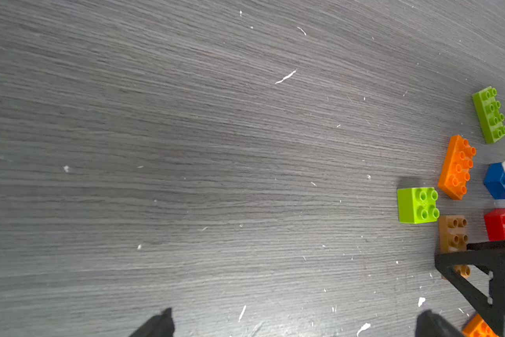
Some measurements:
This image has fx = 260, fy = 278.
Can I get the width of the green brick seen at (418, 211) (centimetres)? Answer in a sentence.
The real-world width of the green brick seen at (418, 211) is close to 3.7 centimetres.

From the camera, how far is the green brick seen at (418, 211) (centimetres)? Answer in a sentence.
The depth of the green brick seen at (418, 211) is 24.6 centimetres.

